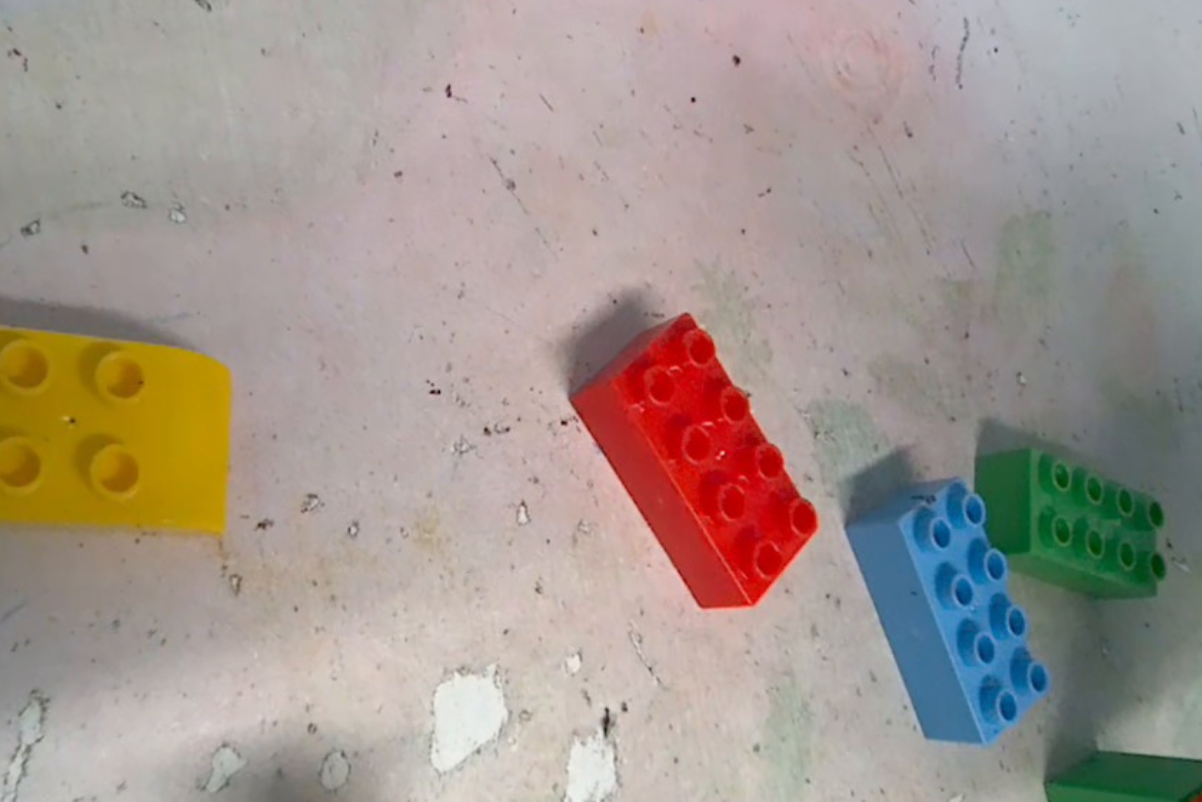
I'm curious how wide the blue square brick near (932, 568) is. Use centimeters. Format: JSON
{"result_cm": 3.7}
